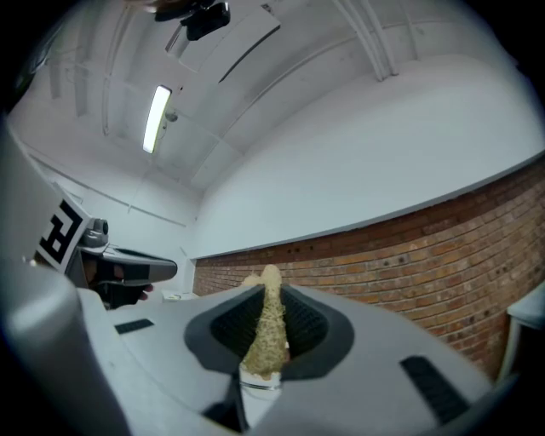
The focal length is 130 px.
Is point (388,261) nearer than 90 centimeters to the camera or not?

Yes

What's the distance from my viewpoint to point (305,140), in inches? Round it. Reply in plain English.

In camera coordinates, point (305,140) has a depth of 43 inches.

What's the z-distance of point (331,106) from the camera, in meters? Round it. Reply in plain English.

In this image, the depth of point (331,106) is roughly 1.00 meters.

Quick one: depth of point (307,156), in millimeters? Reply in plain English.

Point (307,156) is at a depth of 998 millimeters.

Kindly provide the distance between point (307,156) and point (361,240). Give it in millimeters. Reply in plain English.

Measured in 3D, the distance from point (307,156) to point (361,240) is 770 millimeters.

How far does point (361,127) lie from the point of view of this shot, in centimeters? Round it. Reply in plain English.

Point (361,127) sits 73 centimeters from the camera.

